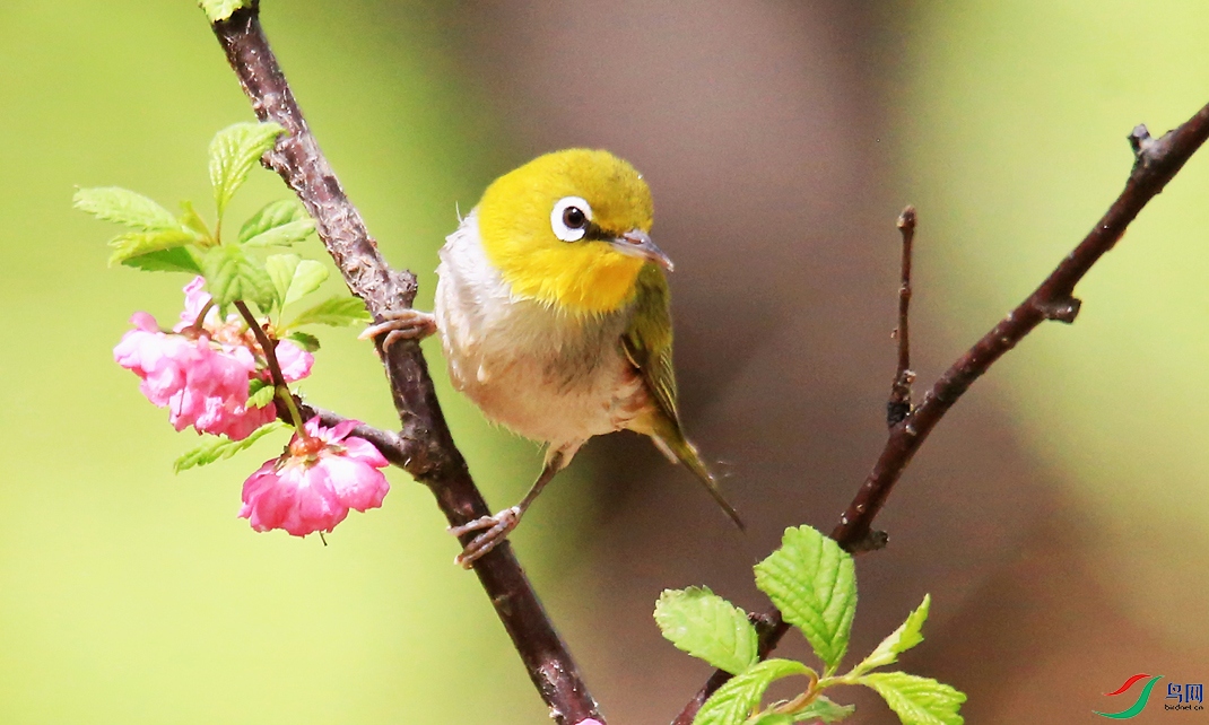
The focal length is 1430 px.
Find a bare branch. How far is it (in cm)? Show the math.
Location: (903, 330)
Edges: (896, 425), (909, 207)
Apparent span = √((909 − 896)² + (425 − 207)²) = 218 px
Actual span ≈ 3.6 cm
Distance = focal length × actual span ÷ apparent span = 1430 × 3.6 ÷ 218 = 23.6 cm
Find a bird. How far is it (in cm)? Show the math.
Location: (557, 320)
Edges: (503, 540), (547, 156)
Apparent span = √((547 − 503)² + (540 − 156)²) = 387 px
Actual span ≈ 9.1 cm
Distance = focal length × actual span ÷ apparent span = 1430 × 9.1 ÷ 387 = 33.6 cm
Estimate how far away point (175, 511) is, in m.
0.47
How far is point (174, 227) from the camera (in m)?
0.21
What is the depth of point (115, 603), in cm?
46.7
